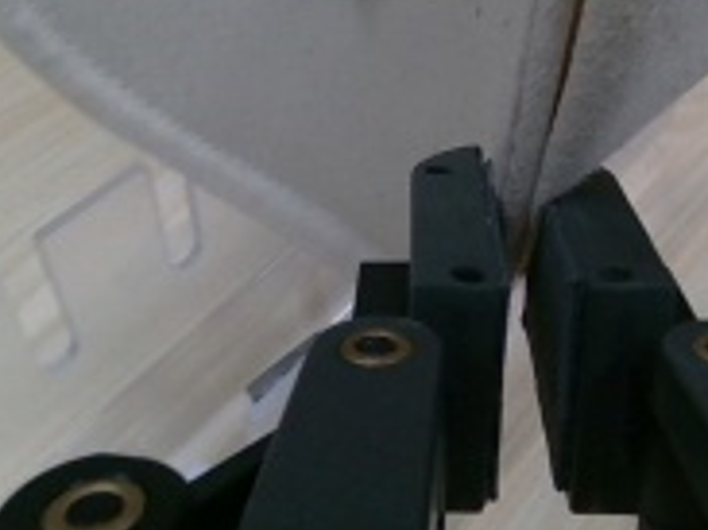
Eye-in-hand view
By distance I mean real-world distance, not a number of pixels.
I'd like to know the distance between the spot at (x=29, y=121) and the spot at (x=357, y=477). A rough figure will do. ~26 centimeters
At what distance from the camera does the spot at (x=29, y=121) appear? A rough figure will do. That's 29 centimeters.
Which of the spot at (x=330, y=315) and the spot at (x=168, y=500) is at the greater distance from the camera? The spot at (x=330, y=315) is further.
